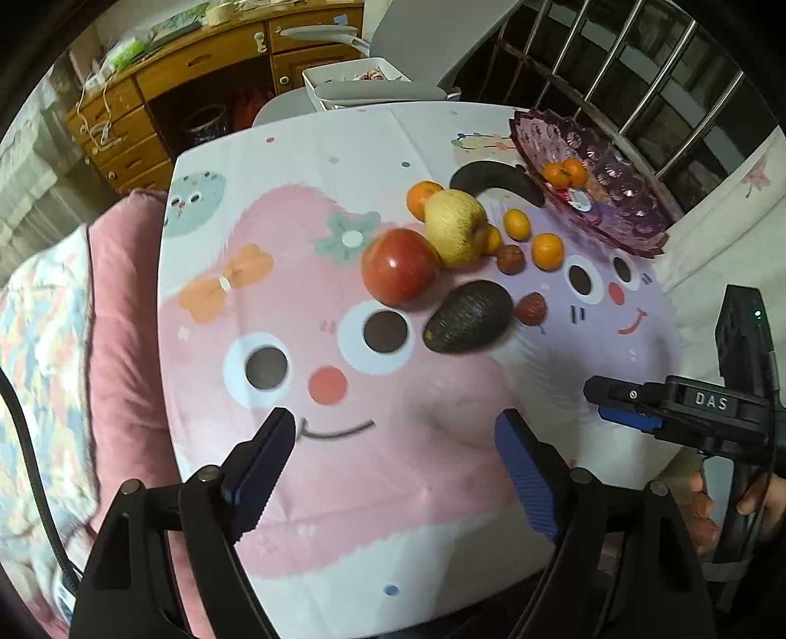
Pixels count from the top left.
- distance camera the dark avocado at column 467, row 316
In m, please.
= 0.235
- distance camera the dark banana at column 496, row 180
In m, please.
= 0.328
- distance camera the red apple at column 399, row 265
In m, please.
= 0.228
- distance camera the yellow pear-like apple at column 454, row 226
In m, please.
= 0.238
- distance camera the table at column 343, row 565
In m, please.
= 0.207
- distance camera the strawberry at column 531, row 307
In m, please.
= 0.269
